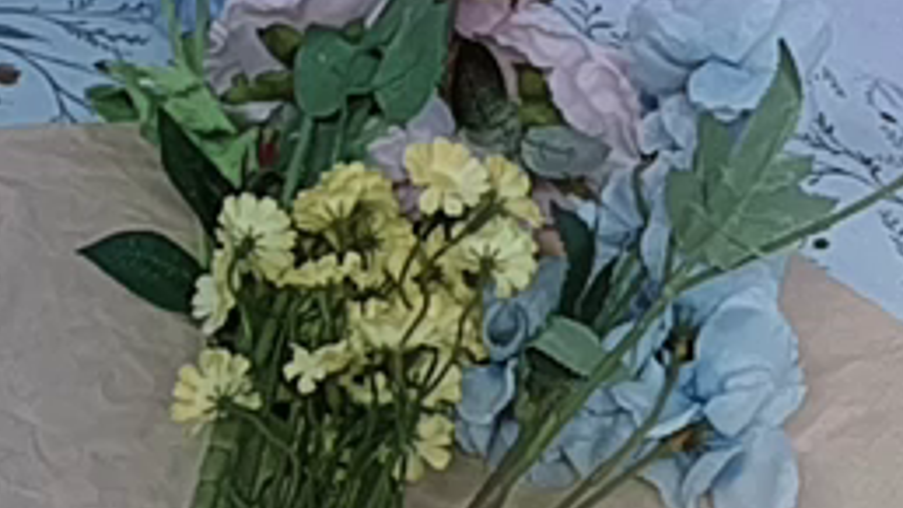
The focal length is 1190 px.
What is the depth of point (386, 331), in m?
0.280
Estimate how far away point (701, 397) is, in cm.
30.8
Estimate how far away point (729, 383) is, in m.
0.305
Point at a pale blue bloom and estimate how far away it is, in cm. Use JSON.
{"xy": [701, 47], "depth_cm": 35.4}
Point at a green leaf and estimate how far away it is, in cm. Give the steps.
Pixel: (148, 264)
Edge pixels: (110, 239), (192, 294)
Size in the image = √((192 - 110)² + (294 - 239)²) = 99 px
Real size ≈ 2.6 cm
Distance = focal length × real size / size in the image = 1190 × 2.6 / 99 = 31.3 cm
